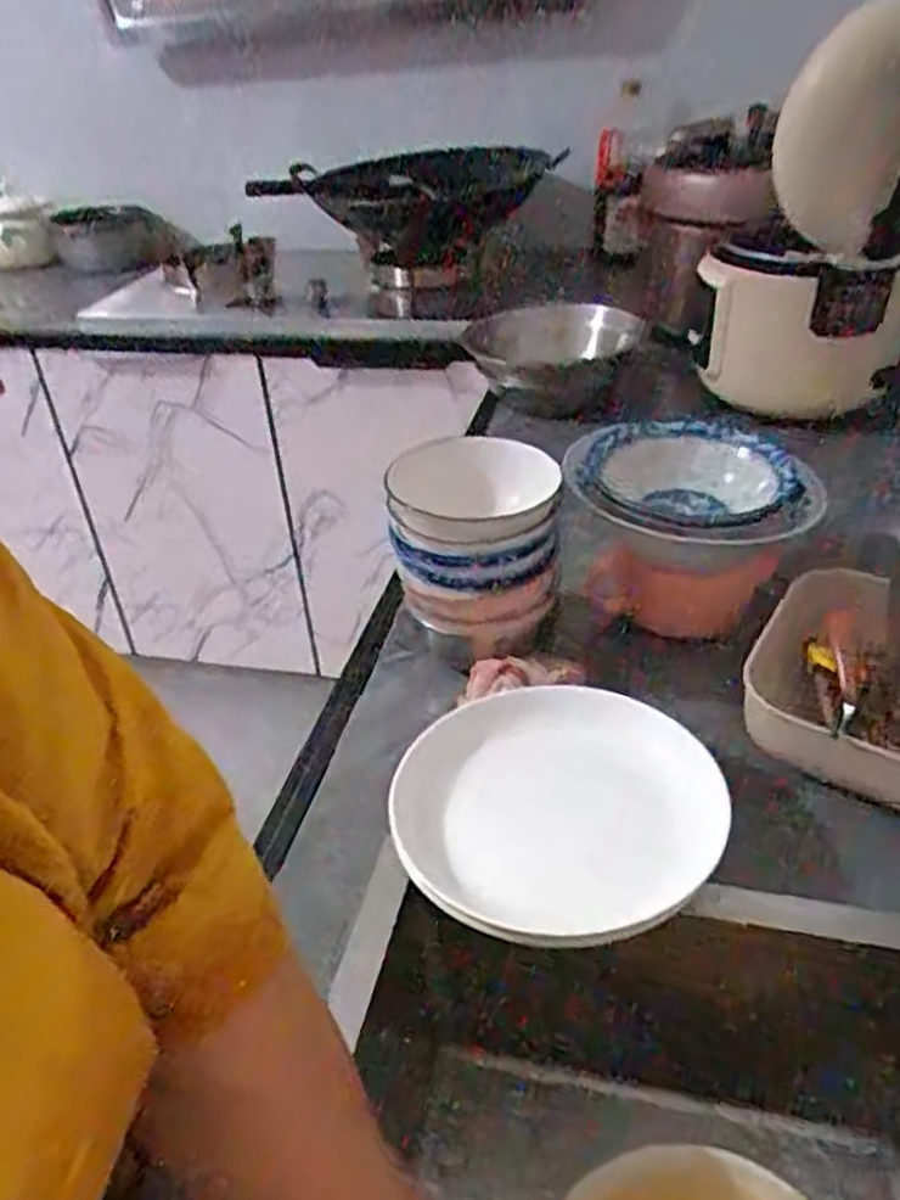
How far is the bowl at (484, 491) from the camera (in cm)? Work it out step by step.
Opposite edges: (383, 485), (561, 485)
Physical size ≈ 13.2 cm
Size in the image = 561 − 383 = 178 px
Focal length ≈ 860 px
Distance from the camera = focal length × physical size ÷ size in the image = 860 × 13.2 ÷ 178 = 63.8 cm
